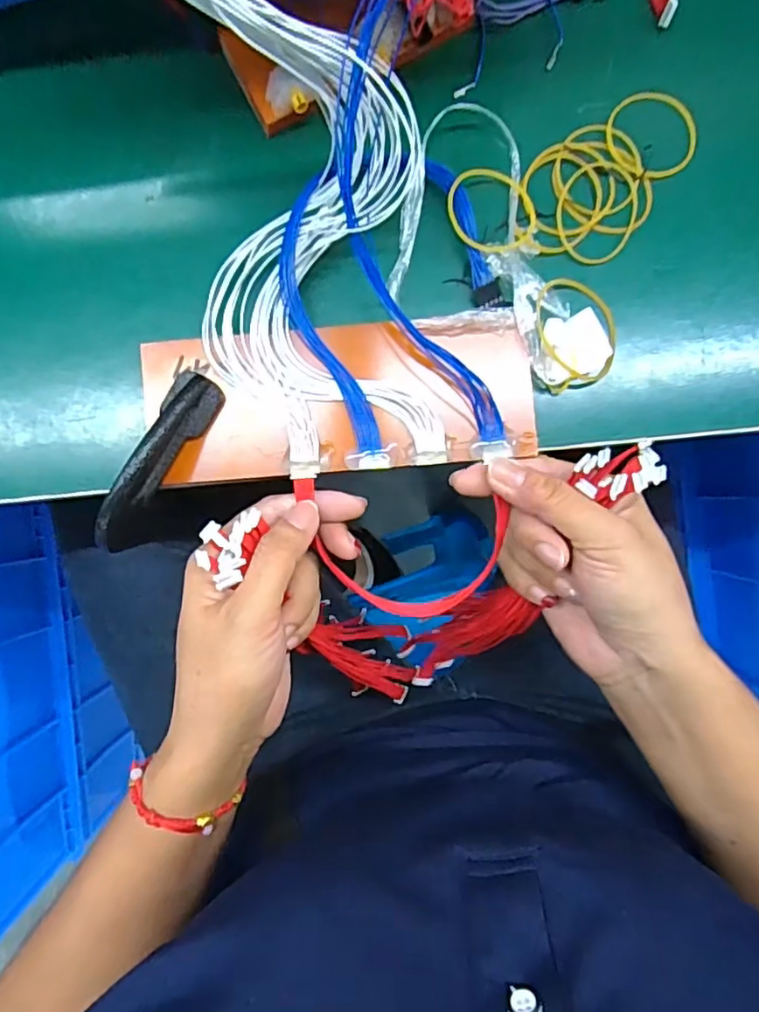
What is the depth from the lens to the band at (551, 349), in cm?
30.2
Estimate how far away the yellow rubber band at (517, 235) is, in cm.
30.6
